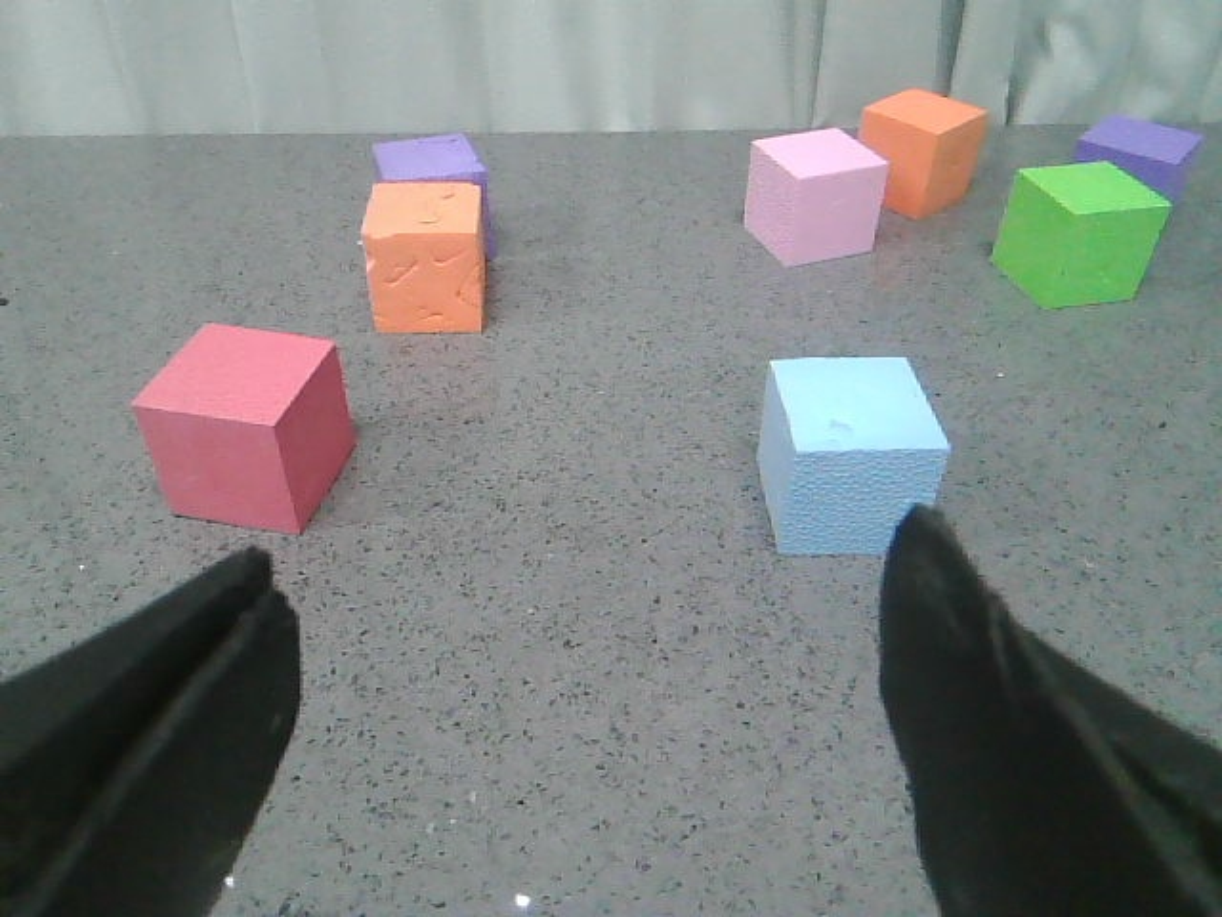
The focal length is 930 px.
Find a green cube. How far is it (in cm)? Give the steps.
Position in the image: (1083, 224)
Opposite edges: (1047, 306), (1105, 163)
Size in the image = √((1105 - 1047)² + (306 - 163)²) = 154 px
True size ≈ 9.3 cm
Depth = focal length · true size / size in the image = 930 · 9.3 / 154 = 56.2 cm
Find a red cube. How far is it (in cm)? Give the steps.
Position in the image: (243, 421)
Opposite edges: (135, 411), (354, 442)
Size in the image = √((354 - 135)² + (442 - 411)²) = 221 px
True size ≈ 9.4 cm
Depth = focal length · true size / size in the image = 930 · 9.4 / 221 = 39.6 cm
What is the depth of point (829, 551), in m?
0.393
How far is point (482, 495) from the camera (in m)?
0.420
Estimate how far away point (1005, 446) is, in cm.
45.2
